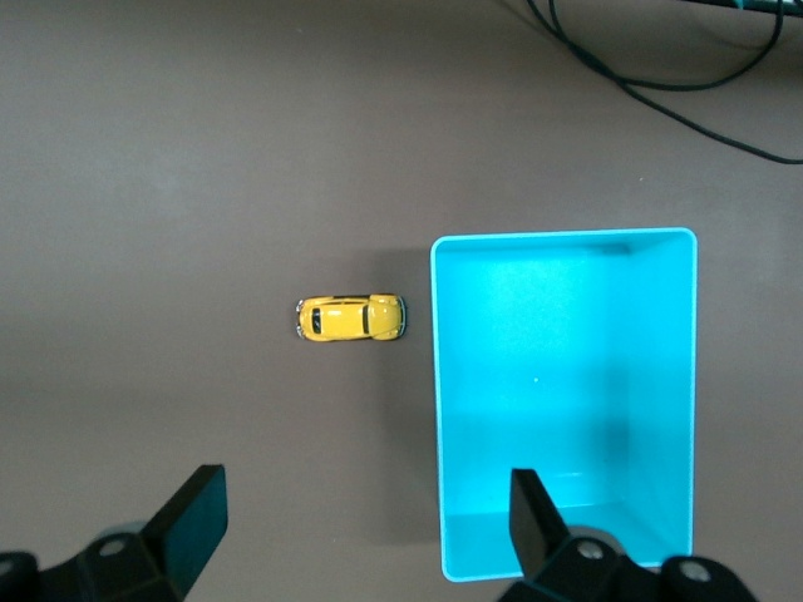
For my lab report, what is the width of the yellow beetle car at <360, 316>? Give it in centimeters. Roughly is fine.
4 centimeters
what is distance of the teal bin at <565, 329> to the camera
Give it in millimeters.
534 millimeters
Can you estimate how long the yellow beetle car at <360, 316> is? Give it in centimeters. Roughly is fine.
11 centimeters
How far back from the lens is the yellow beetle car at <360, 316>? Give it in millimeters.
485 millimeters
